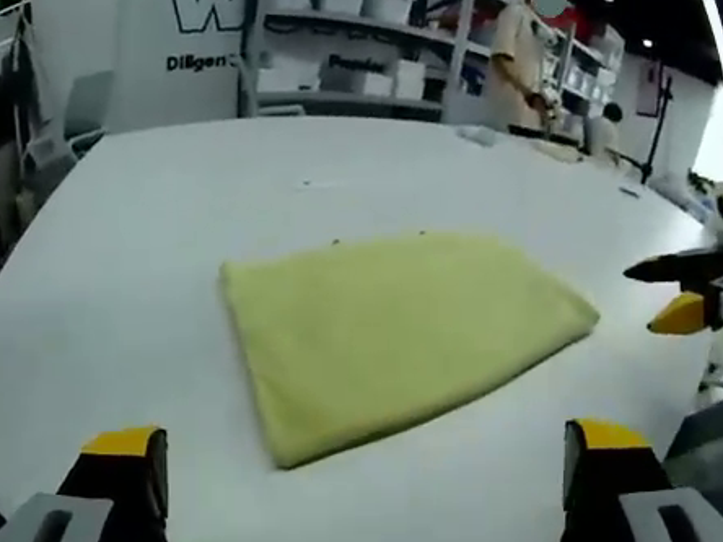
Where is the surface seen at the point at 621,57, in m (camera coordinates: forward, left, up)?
(3.139, -3.694, 3.057)

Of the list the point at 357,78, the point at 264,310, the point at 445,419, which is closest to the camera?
the point at 445,419

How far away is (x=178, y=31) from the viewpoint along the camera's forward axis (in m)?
1.739

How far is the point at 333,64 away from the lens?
2.439m

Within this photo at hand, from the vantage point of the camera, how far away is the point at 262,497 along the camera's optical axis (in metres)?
0.164

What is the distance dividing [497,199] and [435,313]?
402mm

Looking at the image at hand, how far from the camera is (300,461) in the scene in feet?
0.613

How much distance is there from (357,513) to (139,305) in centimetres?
25.6

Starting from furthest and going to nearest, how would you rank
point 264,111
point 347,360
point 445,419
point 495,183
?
point 264,111 > point 495,183 > point 347,360 > point 445,419

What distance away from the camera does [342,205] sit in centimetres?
49.0

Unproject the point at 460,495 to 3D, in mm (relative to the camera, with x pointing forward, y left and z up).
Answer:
(177, -62, -140)

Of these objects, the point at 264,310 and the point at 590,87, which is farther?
the point at 590,87

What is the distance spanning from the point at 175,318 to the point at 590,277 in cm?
52.2

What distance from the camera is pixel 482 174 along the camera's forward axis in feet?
2.455

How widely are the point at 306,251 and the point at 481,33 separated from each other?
10.904 feet

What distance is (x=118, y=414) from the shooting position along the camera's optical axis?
7.22 inches

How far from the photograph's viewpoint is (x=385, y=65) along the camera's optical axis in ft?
8.627

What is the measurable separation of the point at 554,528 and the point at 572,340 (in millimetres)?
206

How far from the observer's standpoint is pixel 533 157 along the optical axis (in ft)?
3.563

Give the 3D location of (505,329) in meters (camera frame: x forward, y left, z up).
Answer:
(0.311, -0.139, -0.056)

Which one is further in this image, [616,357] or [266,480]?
[616,357]

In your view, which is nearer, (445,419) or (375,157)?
(445,419)

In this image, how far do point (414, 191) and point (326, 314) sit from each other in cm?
35.7
